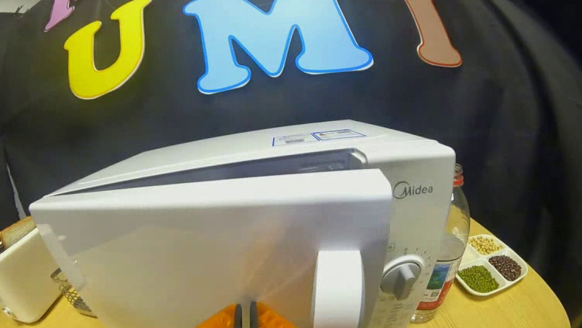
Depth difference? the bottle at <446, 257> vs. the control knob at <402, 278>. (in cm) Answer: Approx. 3.1 cm
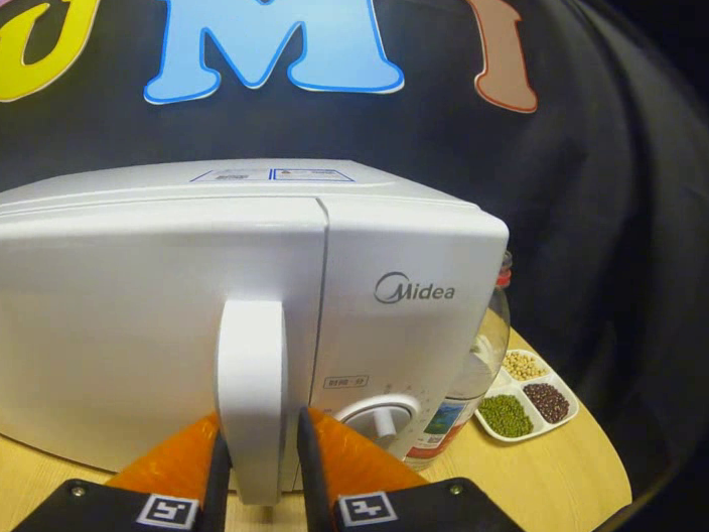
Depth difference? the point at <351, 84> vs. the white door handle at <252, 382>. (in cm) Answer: Approx. 29.1 cm
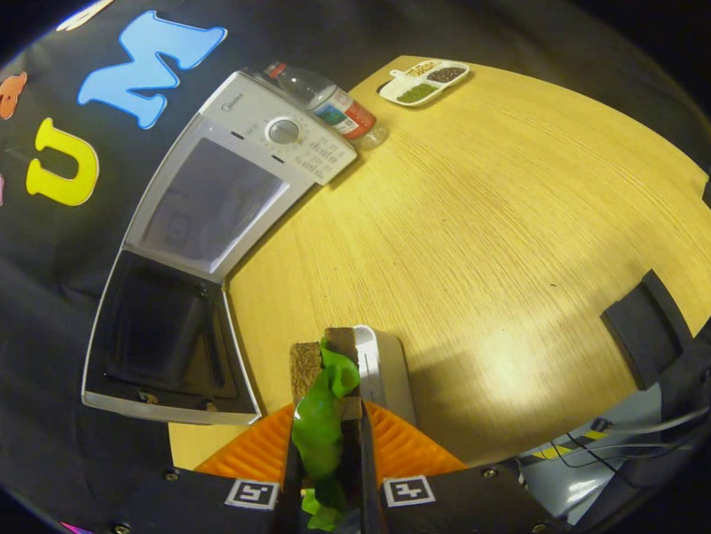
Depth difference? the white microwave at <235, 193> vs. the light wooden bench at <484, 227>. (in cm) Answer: Approx. 18.7 cm
